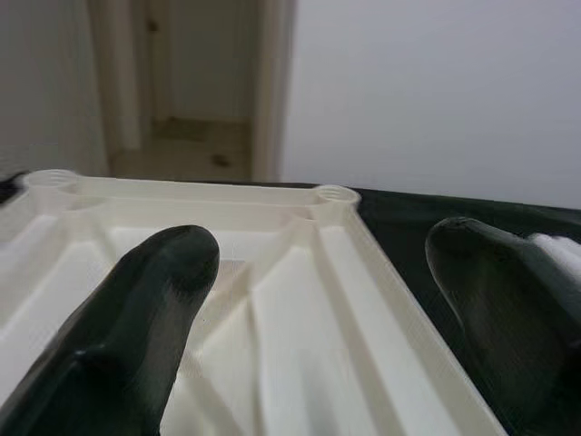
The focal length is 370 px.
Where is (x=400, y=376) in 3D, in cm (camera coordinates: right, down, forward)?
(6.7, 9.9, 23.0)

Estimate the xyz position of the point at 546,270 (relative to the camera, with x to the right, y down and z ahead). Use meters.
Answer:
(0.046, 0.010, 0.066)

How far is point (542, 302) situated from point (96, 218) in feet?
1.181

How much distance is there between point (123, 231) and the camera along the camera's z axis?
1.115 feet

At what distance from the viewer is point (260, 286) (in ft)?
1.023

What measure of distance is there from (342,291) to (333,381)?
0.088 meters

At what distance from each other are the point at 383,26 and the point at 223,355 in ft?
1.336

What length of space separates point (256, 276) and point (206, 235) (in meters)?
0.229

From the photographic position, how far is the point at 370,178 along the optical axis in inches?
19.79

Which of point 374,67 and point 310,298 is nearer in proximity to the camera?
point 310,298

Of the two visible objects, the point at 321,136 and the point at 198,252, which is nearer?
the point at 198,252

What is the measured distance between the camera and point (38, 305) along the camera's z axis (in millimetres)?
257

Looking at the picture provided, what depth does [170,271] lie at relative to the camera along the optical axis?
2.90 inches

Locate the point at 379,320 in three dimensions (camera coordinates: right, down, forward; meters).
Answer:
(0.065, 0.077, 0.276)

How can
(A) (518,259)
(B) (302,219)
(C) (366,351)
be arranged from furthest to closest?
(B) (302,219) → (C) (366,351) → (A) (518,259)

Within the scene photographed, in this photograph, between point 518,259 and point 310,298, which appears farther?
point 310,298

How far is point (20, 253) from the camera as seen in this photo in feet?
0.955

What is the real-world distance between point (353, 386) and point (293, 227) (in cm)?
19.2

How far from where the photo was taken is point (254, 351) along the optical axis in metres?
0.251

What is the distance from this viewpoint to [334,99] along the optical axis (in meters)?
0.464

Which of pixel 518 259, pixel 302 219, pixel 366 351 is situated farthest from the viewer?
pixel 302 219

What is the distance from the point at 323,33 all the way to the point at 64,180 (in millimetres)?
326

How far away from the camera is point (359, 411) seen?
21.0 centimetres
